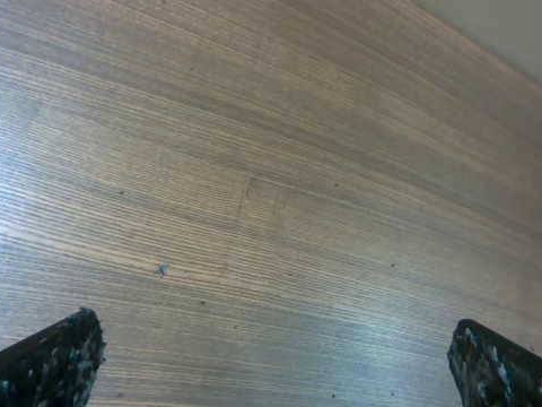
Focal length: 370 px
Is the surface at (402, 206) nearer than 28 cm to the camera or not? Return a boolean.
False

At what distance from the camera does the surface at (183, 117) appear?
I'd say 30.4 cm.

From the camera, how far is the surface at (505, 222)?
Roughly 43.8 cm.

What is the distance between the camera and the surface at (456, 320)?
The surface at (456, 320) sits about 38.2 cm away.

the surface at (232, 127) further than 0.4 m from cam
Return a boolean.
False

